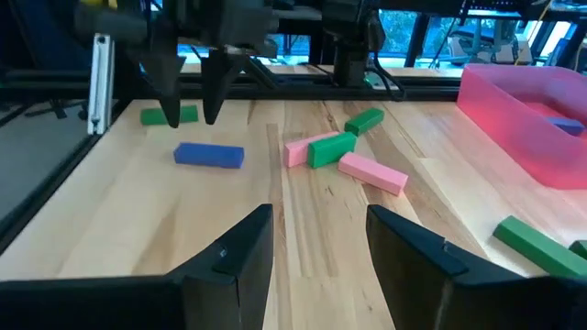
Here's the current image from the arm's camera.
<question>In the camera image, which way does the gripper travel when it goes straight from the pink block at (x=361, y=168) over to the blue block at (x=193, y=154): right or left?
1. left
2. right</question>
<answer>1</answer>
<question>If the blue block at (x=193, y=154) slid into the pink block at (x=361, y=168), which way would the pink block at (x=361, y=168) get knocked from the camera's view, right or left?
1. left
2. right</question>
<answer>2</answer>
